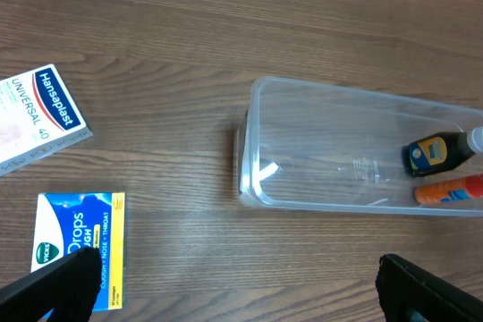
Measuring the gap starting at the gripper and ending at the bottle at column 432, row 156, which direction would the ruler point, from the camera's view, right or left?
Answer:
right
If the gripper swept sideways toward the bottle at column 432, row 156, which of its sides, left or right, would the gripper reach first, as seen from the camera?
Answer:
left
